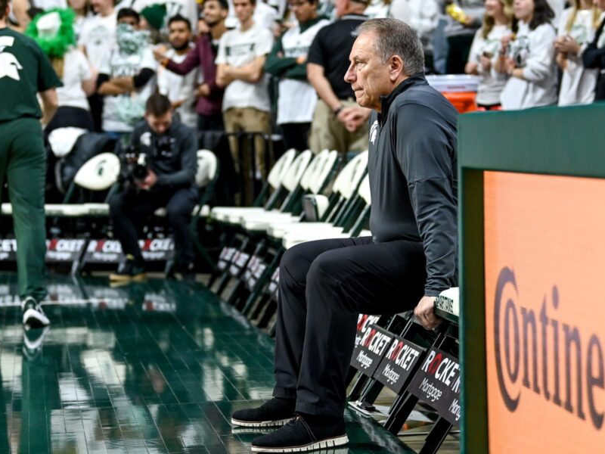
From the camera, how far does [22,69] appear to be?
659 centimetres

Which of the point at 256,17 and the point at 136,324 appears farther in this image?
the point at 256,17

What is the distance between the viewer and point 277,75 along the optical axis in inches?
375

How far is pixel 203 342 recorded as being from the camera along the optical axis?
20.5 feet

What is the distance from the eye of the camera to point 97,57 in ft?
35.5

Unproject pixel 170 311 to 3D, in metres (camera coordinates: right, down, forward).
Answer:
(-0.90, 0.58, 7.40)

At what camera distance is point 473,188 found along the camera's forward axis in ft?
9.23

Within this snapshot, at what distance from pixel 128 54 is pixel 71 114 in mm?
859

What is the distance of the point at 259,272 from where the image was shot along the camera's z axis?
7514 millimetres

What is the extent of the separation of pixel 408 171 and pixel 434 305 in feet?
1.51

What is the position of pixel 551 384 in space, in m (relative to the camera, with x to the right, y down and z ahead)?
(0.55, 0.35, 2.43)

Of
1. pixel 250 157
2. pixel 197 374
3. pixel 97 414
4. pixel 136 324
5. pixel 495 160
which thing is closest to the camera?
pixel 495 160

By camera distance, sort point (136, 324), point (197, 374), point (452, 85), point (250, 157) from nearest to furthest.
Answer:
1. point (197, 374)
2. point (136, 324)
3. point (452, 85)
4. point (250, 157)

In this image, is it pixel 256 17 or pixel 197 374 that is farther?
pixel 256 17

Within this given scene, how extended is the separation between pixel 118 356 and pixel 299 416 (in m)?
2.19

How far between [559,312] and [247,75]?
7.71 meters

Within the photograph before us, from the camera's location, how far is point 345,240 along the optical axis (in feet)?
13.9

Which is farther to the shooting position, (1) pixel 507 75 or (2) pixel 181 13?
(2) pixel 181 13

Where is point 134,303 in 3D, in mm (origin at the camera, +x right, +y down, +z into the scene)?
(-1200, 548, 7729)

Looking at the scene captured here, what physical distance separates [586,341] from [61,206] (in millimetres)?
7776

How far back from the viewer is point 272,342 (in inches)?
247

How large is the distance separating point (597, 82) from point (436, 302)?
13.8 feet

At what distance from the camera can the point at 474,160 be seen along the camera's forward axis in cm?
275
